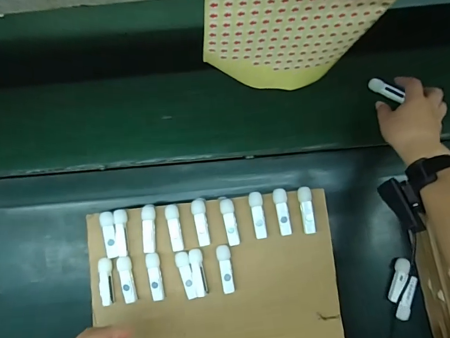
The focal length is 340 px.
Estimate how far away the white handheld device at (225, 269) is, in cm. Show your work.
Opposite edges: (221, 244), (231, 293)
True size ≈ 7.0 cm
Size in the image = √((231 − 221)² + (293 − 244)²) = 50 px
Distance from the camera = focal length × true size / size in the image = 340 × 7.0 / 50 = 47.6 cm
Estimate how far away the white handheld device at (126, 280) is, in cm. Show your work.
Opposite edges: (122, 257), (131, 303)
True size ≈ 6.7 cm
Size in the image = √((131 − 122)² + (303 − 257)²) = 47 px
Distance from the camera = focal length × true size / size in the image = 340 × 6.7 / 47 = 48.5 cm
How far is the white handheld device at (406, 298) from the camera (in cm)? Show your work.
Opposite edges: (413, 276), (401, 321)
True size ≈ 7.0 cm
Size in the image = √((413 − 401)² + (321 − 276)²) = 47 px
Distance from the camera = focal length × true size / size in the image = 340 × 7.0 / 47 = 50.6 cm
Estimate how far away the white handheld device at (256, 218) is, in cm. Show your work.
Opposite edges: (254, 191), (260, 239)
True size ≈ 6.8 cm
Size in the image = √((260 − 254)² + (239 − 191)²) = 48 px
Distance from the camera = focal length × true size / size in the image = 340 × 6.8 / 48 = 48.2 cm
